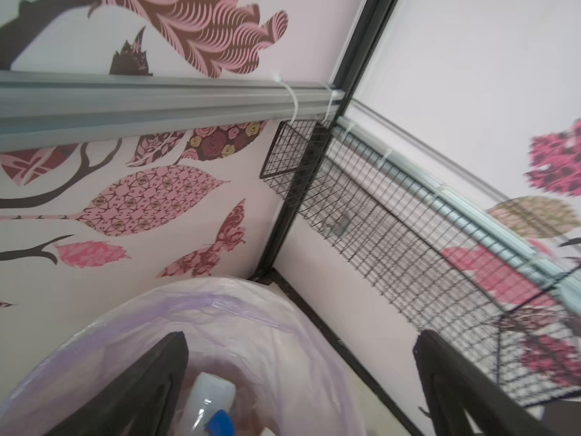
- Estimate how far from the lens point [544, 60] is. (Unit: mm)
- roughly 258 mm
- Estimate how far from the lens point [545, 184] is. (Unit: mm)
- roughly 294 mm
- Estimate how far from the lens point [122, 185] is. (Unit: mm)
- roughly 243 mm
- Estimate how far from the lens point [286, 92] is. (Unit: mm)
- roughly 287 mm
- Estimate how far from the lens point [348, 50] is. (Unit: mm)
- roughly 352 mm
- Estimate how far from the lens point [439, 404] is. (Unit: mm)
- roughly 81 mm
